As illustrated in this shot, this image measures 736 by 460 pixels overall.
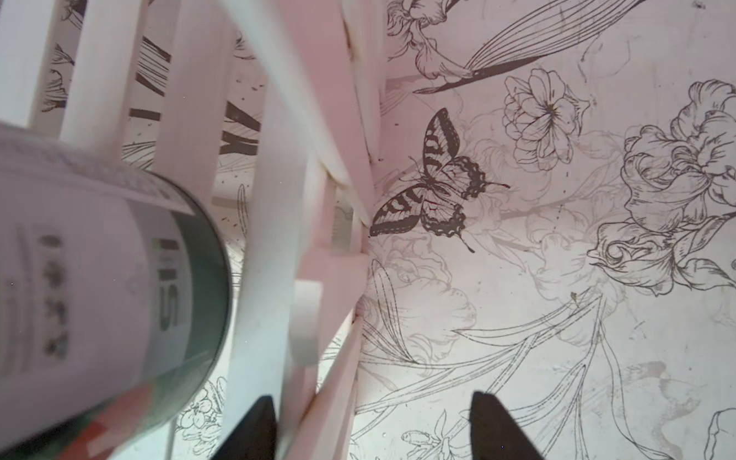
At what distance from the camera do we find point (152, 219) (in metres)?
0.083

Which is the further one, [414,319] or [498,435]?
[414,319]

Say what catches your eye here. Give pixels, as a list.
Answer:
- watermelon can [29,281]

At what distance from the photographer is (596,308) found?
228 millimetres

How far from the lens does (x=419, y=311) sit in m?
0.235

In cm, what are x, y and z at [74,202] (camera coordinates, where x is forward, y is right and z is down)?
(6.3, -4.9, -0.4)

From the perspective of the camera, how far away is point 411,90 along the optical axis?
246 millimetres

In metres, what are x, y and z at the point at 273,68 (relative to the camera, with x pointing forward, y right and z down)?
(0.059, -0.015, -0.024)

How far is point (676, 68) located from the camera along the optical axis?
23.4 cm

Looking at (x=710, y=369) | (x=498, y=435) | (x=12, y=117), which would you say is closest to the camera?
(x=498, y=435)

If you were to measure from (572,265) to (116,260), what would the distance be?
23.8 cm

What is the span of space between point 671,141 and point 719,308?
0.099 m

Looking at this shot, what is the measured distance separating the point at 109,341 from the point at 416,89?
0.223 m

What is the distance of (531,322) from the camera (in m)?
0.230

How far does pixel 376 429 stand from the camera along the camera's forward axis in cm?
23.2

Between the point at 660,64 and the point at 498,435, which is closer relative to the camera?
the point at 498,435

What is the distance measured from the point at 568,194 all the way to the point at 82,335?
24.8cm

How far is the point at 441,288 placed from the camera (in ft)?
0.772
